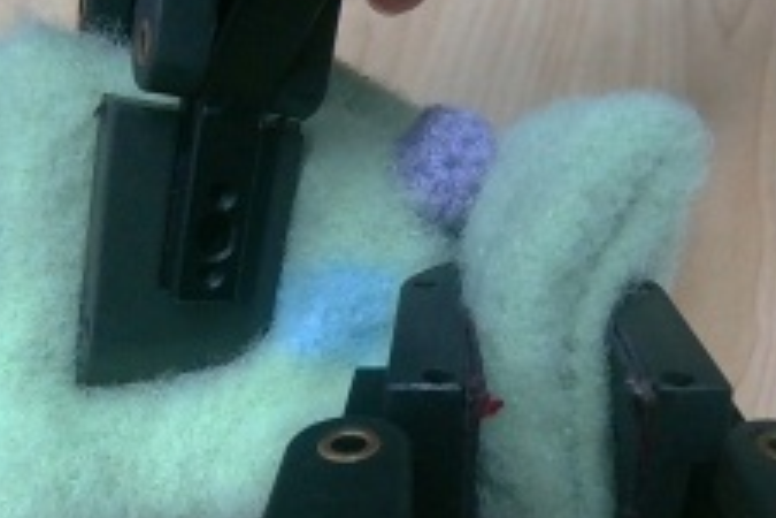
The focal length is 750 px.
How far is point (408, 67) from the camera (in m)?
0.264
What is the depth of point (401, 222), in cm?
10.8
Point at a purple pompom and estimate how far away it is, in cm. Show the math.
Pixel: (446, 143)
Opposite edges: (417, 211), (467, 112)
Apparent size = √((467 - 417)² + (211 - 112)²) = 111 px
Physical size ≈ 1.7 cm
Depth = focal length × physical size / apparent size = 750 × 1.7 / 111 = 11.5 cm
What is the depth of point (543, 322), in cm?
9.0
